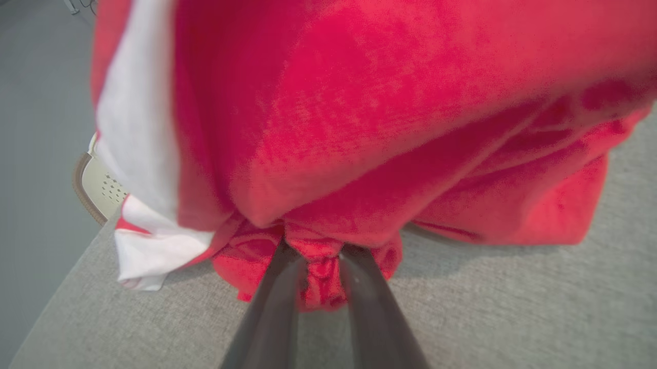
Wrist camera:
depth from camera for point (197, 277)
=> Depth: 114mm.
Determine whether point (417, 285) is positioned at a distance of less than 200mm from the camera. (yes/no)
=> Yes
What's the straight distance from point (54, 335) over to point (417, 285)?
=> Estimated: 170mm.
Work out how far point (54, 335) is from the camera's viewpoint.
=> I'd say 112mm.
